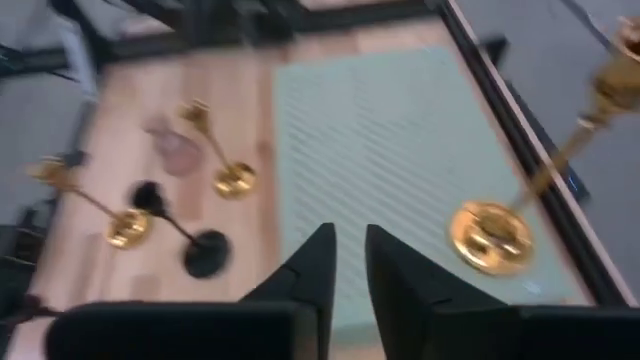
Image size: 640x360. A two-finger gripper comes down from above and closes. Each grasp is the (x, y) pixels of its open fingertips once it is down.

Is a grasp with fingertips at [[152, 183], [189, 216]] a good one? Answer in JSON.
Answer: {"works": true}

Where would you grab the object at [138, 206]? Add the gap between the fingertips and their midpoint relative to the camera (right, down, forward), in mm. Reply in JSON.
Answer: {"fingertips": [[140, 226], [178, 191]], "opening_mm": 52, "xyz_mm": [-170, 27, 342]}

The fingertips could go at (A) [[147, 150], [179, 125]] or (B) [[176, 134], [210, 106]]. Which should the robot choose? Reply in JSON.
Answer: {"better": "A", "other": "finger_hits_object"}

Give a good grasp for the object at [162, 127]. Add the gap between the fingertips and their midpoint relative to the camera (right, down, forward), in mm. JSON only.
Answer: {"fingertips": [[149, 156], [185, 125]], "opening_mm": 72, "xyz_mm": [-236, -65, 497]}

